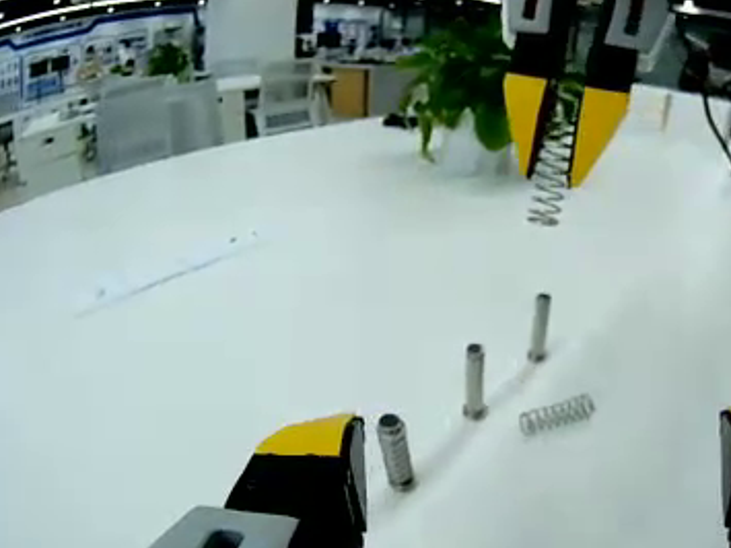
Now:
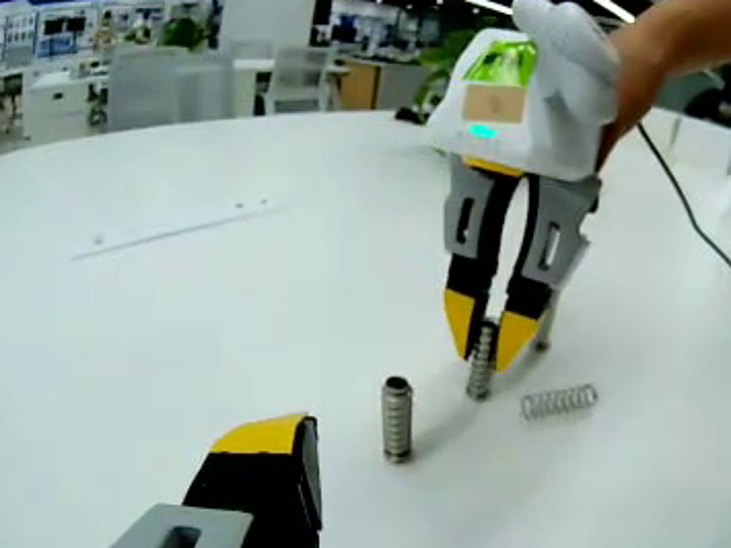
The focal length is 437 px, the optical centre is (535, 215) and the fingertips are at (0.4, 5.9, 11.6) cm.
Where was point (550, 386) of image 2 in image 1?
[547, 400]
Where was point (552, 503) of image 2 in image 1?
[553, 519]
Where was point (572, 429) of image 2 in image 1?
[571, 442]
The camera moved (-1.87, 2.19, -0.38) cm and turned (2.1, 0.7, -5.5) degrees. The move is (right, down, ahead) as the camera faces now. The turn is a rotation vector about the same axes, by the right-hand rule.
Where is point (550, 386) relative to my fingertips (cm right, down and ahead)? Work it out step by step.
Same point in image 1: (547, 400)
Lens distortion: too large to triangulate
Depth ≈ 30.4 cm
Right of the camera ≈ 1.1 cm
Down from the camera ≈ 12.6 cm
From the fingertips = (right, down, depth) - fingertips = (1.1, 12.6, 30.4) - (0.4, 5.9, 11.6) = (0.7, 6.7, 18.8) cm
Would closing now pinch that exact spot? no
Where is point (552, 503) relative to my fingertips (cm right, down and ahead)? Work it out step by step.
Same point in image 1: (553, 519)
Lens distortion: too large to triangulate
Depth ≈ 20.4 cm
Right of the camera ≈ 0.9 cm
Down from the camera ≈ 16.0 cm
From the fingertips = (right, down, depth) - fingertips = (0.9, 16.0, 20.4) - (0.4, 5.9, 11.6) = (0.5, 10.1, 8.8) cm
Would closing now pinch that exact spot? no
